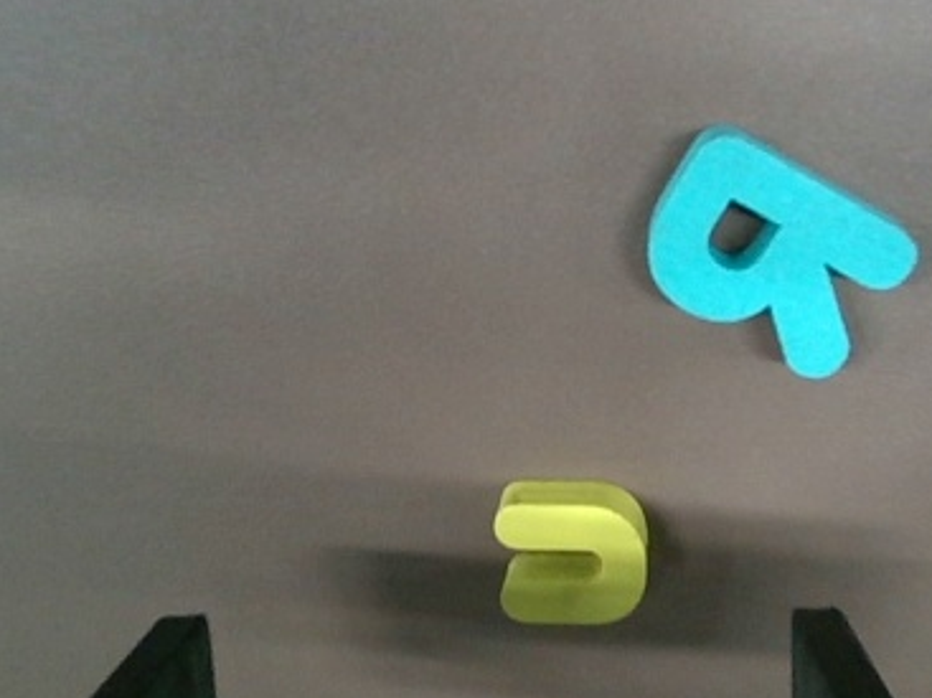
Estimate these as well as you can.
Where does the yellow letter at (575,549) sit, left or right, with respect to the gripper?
right
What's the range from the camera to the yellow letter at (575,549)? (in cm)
about 15.7 cm
